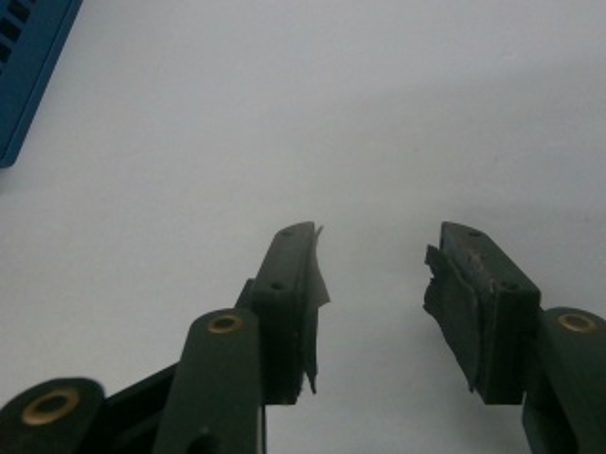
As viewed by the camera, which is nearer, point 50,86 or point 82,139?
point 82,139

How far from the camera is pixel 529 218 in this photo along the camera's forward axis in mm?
119

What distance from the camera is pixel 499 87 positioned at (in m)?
0.14

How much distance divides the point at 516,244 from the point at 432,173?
0.04 meters

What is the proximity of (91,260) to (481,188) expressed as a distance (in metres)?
0.18

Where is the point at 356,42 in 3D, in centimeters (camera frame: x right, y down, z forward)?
(2.4, -8.1, 17.9)

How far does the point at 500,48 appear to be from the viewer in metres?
0.14

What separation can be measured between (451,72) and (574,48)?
1.62 inches

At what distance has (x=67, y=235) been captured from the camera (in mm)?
221

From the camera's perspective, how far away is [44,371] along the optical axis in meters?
0.19

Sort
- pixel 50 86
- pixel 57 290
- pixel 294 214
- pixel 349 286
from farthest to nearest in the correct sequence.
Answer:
pixel 50 86, pixel 57 290, pixel 294 214, pixel 349 286

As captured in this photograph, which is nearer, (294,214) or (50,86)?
(294,214)

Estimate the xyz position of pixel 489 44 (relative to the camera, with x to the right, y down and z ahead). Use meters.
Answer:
(0.070, -0.069, 0.148)

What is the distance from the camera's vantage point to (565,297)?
10.7 cm

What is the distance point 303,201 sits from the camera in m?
0.16

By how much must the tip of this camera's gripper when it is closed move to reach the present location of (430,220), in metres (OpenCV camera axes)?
(0.023, -0.009, 0.022)

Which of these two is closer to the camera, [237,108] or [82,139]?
[237,108]

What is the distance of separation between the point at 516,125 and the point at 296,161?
0.273 ft

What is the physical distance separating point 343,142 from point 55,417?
0.428ft

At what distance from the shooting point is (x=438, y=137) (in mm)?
143

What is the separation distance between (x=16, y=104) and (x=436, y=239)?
0.28m

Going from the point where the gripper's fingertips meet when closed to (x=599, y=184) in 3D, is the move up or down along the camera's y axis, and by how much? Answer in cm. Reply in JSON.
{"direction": "up", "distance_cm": 1.9}

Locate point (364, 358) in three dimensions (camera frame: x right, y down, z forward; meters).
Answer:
(0.019, 0.041, 0.127)

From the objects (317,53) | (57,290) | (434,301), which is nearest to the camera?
(434,301)

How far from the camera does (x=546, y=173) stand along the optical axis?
0.12m

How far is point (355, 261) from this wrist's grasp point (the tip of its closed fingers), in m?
0.03

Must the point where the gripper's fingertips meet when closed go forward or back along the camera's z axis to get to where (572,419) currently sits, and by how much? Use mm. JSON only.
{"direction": "back", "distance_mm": 61}
